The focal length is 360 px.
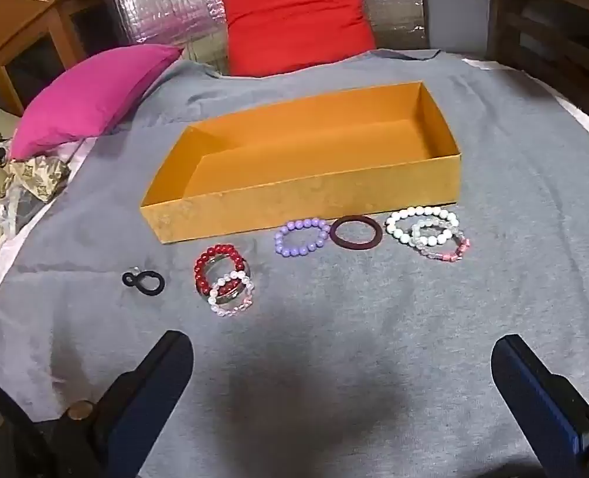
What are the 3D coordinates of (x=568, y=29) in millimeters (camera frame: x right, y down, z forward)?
(725, -577, 643)

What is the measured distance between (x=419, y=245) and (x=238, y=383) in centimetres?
21.3

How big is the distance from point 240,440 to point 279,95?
2.083ft

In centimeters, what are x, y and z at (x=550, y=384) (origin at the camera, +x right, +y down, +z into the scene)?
(6.2, 3.7, 6.8)

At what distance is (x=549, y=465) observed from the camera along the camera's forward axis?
5.8 cm

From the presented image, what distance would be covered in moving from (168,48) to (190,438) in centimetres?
89.3

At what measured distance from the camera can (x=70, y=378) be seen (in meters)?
0.34

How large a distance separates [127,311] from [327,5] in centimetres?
89.0

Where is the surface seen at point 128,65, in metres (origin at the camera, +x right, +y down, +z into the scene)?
(-0.404, -0.398, 0.715)

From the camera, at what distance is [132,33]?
101.8 centimetres

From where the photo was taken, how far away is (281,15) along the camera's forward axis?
2.837 ft

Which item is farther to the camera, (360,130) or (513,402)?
(360,130)

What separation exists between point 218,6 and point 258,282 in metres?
1.02

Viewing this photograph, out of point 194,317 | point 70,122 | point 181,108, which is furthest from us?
point 181,108

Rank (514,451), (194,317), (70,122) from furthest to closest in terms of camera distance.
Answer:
(70,122)
(194,317)
(514,451)

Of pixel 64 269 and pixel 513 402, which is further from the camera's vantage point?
pixel 64 269

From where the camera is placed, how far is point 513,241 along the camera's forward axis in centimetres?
31.1

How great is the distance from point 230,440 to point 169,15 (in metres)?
1.21

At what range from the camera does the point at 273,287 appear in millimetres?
353

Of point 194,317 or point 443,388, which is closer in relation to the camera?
point 443,388

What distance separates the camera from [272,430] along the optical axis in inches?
10.29

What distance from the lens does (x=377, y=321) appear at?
299 mm

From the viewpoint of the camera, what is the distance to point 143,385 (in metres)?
0.08
